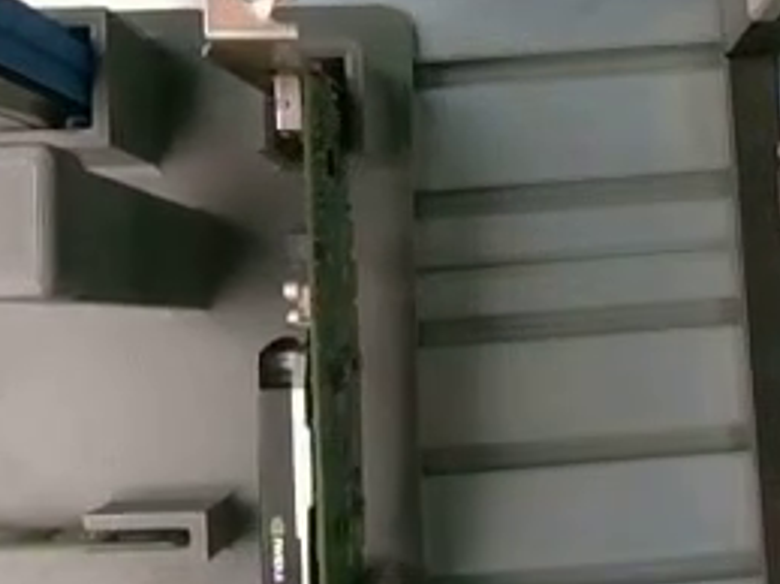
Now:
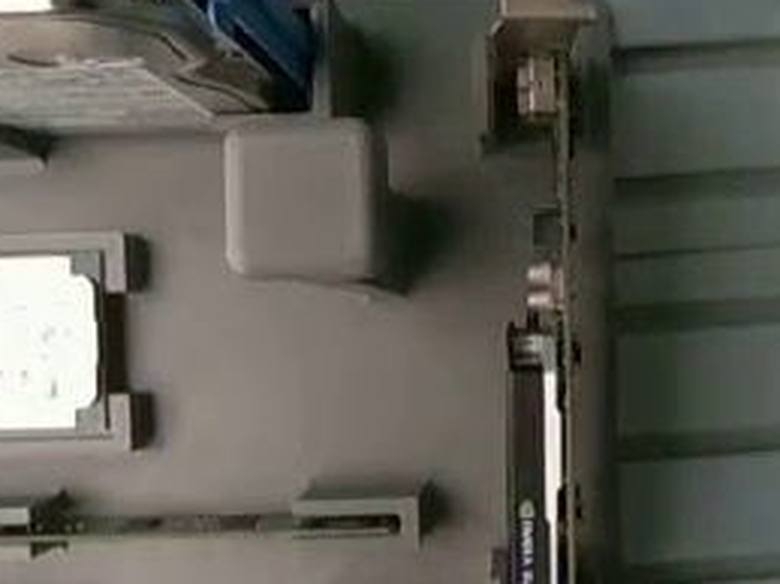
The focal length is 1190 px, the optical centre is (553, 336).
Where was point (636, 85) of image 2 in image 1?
[441, 99]
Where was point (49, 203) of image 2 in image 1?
out of view
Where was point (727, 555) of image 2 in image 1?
[532, 568]
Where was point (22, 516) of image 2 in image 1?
out of view
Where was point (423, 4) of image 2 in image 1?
hidden
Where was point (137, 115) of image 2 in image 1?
out of view
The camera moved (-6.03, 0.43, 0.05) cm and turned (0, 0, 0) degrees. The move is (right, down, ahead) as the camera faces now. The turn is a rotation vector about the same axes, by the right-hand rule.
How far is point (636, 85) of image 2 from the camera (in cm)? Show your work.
In image 1: (441, 99)
Lens distortion: small
Without the rotation = (441, 99) rotated by (0, 0, 0) degrees = (441, 99)
Parallax in x = 441 - 636 = -195 px
Pixels from centre = 441 - 553 = -112 px
Depth = (focal length * move right - pixels from centre * move ahead) / parallax = (1190 * (-6.03) - (-112) * 0.05) / (-195) = (-7175.7 - (-5.6)) / (-195) = -7170.1 / (-195) = 36.8 cm
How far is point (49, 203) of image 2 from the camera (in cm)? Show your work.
In image 1: out of view, so can't triangulate
Depth: about 35.7 cm
